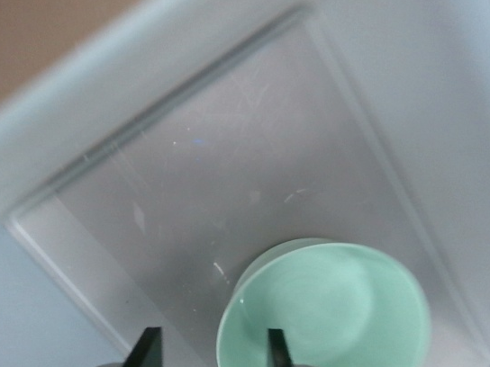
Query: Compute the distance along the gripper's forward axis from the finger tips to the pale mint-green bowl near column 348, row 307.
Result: About 73 mm
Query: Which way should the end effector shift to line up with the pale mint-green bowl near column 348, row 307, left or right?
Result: Right
